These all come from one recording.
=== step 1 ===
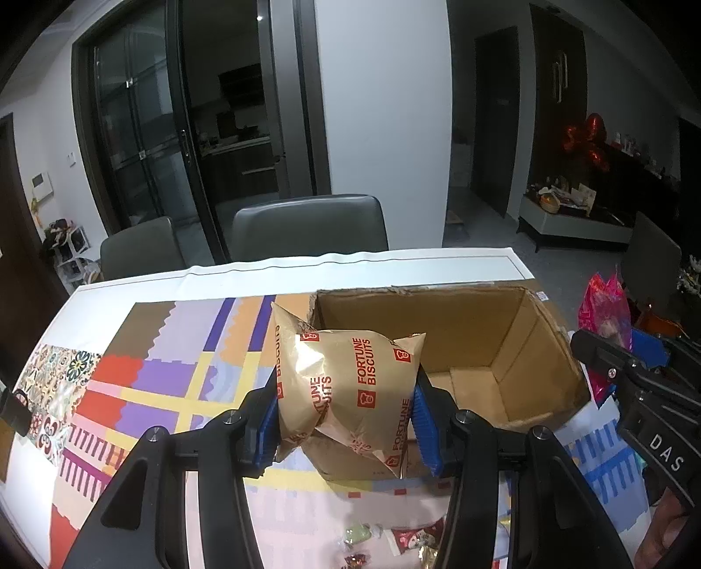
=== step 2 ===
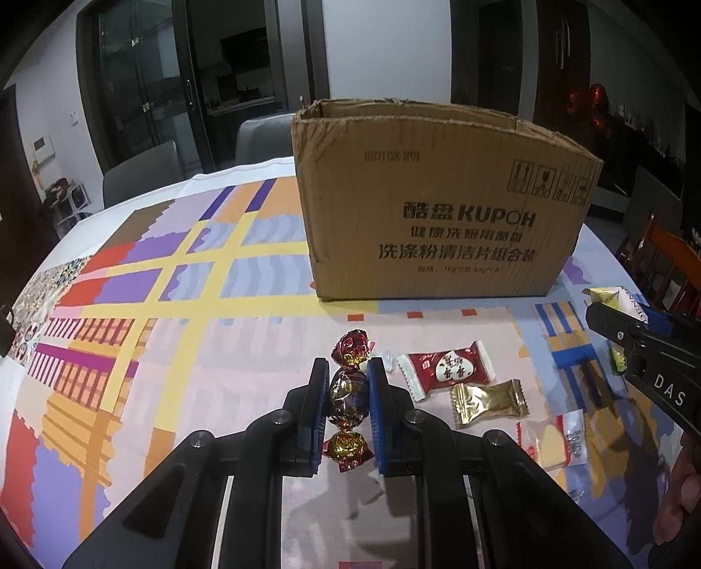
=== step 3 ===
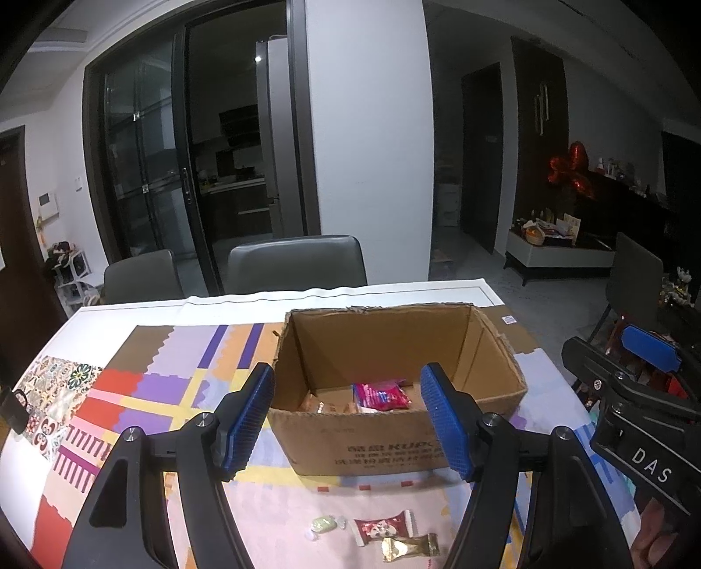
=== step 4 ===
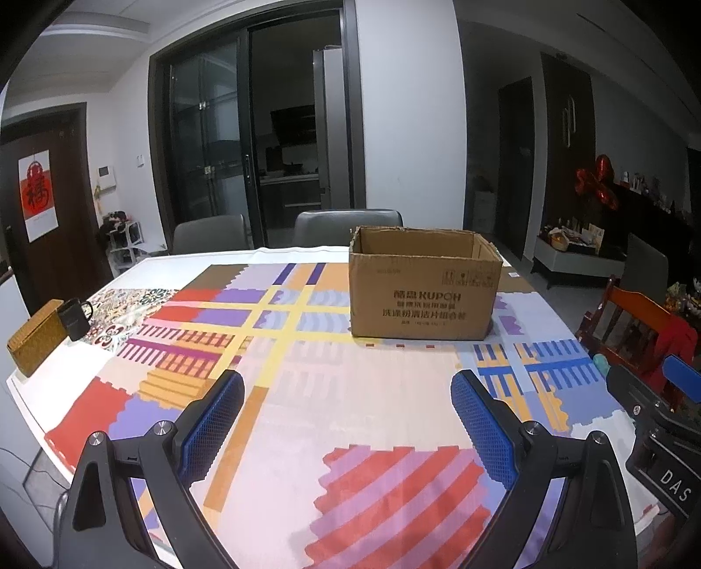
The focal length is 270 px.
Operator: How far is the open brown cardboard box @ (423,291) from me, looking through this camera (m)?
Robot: Maybe 0.387 m.
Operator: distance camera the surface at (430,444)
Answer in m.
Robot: The camera is 0.269 m from the surface at (430,444).
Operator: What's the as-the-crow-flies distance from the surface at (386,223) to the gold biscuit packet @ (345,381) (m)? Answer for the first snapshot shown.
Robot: Looks like 1.355 m.
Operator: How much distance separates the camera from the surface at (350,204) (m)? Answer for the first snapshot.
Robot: The surface at (350,204) sits about 0.595 m away.
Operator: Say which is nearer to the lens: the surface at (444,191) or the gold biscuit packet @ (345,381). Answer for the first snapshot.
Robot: It's the gold biscuit packet @ (345,381).
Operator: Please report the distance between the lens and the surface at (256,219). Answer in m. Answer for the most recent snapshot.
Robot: Its depth is about 1.716 m.
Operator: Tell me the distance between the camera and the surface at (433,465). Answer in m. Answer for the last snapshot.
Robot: Somewhere near 0.245 m.
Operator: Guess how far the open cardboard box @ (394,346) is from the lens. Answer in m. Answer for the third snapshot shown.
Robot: About 0.341 m.
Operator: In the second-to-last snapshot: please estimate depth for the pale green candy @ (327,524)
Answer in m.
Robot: 0.214 m from the camera.
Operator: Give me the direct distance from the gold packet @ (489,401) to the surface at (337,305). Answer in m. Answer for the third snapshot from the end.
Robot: Roughly 0.145 m in a straight line.
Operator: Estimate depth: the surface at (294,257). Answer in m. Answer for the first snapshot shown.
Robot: About 0.597 m.
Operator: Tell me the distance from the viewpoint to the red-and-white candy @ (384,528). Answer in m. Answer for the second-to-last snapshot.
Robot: The depth is 0.200 m.
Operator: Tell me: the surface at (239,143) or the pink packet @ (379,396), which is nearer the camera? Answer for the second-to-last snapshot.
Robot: Closer: the pink packet @ (379,396)
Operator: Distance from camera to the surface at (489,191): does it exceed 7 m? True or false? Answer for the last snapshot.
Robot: false
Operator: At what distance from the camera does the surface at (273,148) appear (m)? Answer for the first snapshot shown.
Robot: That's 1.308 m.
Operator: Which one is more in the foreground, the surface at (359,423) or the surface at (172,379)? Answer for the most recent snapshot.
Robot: Closer: the surface at (359,423)
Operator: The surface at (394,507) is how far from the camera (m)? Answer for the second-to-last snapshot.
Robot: Depth: 0.234 m.
